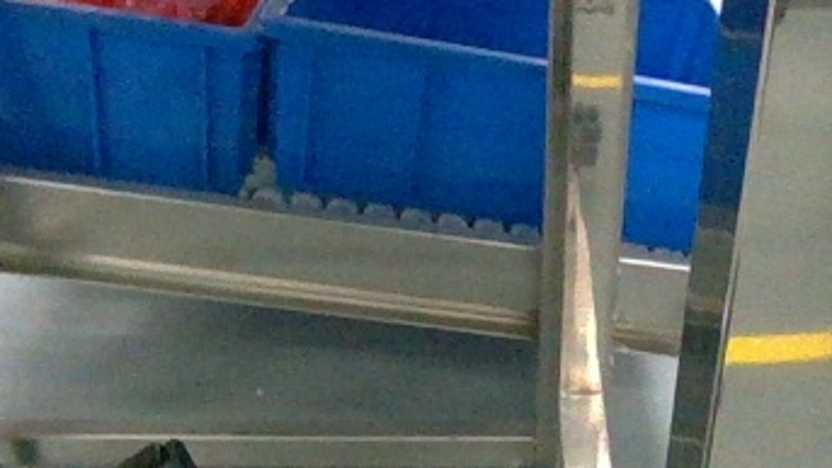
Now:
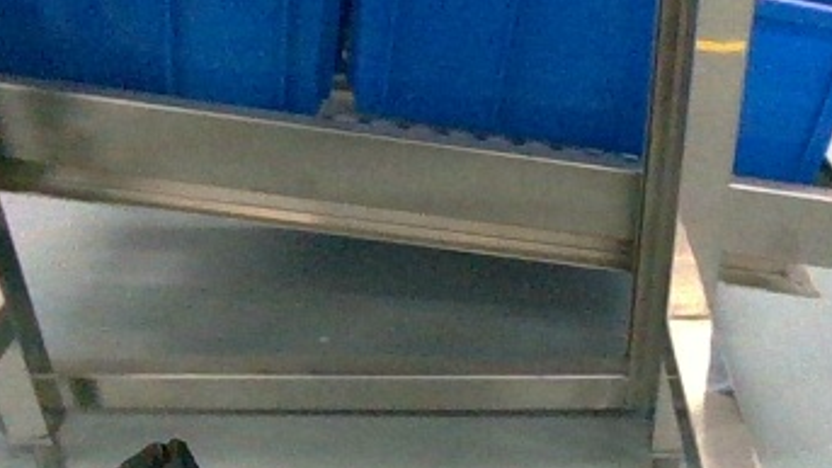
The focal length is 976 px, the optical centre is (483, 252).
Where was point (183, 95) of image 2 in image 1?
[111, 172]
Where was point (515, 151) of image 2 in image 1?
[424, 228]
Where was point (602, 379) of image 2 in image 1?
[512, 440]
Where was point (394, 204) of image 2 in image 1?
[311, 276]
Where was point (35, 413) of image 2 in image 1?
out of view
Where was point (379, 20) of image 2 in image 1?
[294, 104]
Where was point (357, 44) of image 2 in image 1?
[275, 124]
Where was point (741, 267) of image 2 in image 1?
[645, 334]
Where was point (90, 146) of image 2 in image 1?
[22, 224]
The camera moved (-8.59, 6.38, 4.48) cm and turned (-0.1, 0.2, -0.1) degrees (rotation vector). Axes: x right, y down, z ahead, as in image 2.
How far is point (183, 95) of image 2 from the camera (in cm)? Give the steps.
In image 1: (111, 172)
Lens distortion: small
Corrected for the turn = (111, 172) rotated by (0.1, -0.2, 0.1) degrees = (107, 170)
Disparity in x = 107 - 183 = -76 px
Pixels from centre = 107 - 483 = -376 px
Depth = (focal length · move right - pixels from centre · move ahead) / disparity = (976 · (-8.59) - (-376) · 4.48) / (-76) = (-8383.84 - (-1684.48)) / (-76) = -6699.36 / (-76) = 88.1 cm
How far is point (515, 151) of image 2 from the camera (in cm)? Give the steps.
In image 1: (424, 228)
Lens distortion: small
Corrected for the turn = (424, 228) rotated by (0.1, -0.2, 0.1) degrees = (421, 226)
Disparity in x = 421 - 515 = -94 px
Pixels from centre = 421 - 483 = -62 px
Depth = (focal length · move right - pixels from centre · move ahead) / disparity = (976 · (-8.59) - (-62) · 4.48) / (-94) = (-8383.84 - (-277.76)) / (-94) = -8106.08 / (-94) = 86.2 cm
